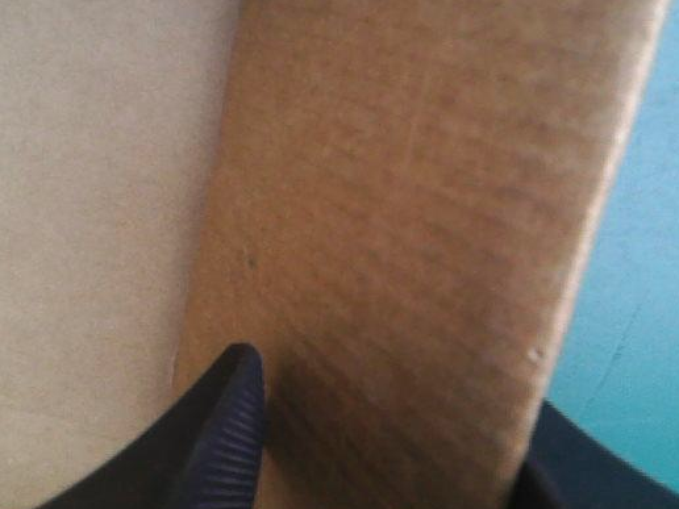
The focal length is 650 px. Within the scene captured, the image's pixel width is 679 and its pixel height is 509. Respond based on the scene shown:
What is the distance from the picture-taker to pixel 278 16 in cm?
14.0

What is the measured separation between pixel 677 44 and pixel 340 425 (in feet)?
0.466

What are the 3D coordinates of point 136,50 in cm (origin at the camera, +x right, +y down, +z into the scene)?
(-5.4, -5.4, 17.1)

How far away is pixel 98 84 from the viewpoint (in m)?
0.172

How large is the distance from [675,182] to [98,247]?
16.4 cm

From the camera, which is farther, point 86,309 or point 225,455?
point 86,309

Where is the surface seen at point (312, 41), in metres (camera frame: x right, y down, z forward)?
(-0.005, -0.041, 0.124)

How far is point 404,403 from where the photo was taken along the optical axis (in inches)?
3.72

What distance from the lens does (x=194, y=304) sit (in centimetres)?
17.9

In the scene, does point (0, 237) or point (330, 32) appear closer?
point (330, 32)

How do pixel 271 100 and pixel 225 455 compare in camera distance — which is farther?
pixel 271 100

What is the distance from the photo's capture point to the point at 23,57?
170 millimetres

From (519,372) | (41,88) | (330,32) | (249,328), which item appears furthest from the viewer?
(41,88)

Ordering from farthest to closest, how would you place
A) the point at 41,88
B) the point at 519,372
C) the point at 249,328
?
the point at 41,88, the point at 249,328, the point at 519,372

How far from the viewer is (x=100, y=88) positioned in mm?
173

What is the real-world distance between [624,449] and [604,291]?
5.2cm

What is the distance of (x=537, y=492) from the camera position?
0.076 m

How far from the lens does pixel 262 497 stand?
13.2cm

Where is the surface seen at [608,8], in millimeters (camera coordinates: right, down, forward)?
(29, -26, 68)

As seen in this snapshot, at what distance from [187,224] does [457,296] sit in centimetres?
11.4

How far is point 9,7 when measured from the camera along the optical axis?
0.167 meters

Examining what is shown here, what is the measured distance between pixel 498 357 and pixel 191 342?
0.117 metres
